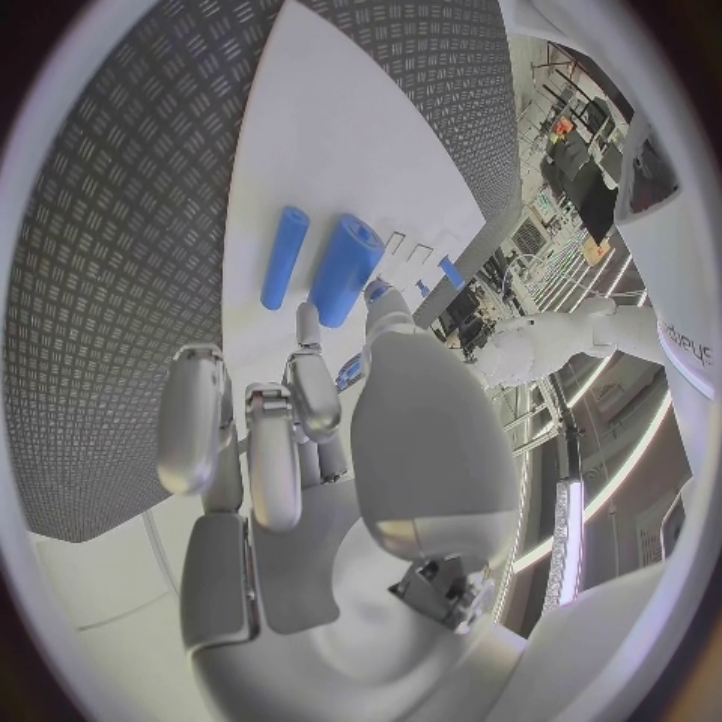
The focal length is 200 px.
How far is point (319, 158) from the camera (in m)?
0.080
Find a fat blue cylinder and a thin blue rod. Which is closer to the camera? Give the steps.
Fat blue cylinder: pixel (345, 269), depth ~ 11.9 cm
Thin blue rod: pixel (283, 256), depth ~ 9.6 cm
Comparison: 9.6 < 11.9
Answer: thin blue rod
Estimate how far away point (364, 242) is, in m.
0.110
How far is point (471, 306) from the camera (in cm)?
178.6
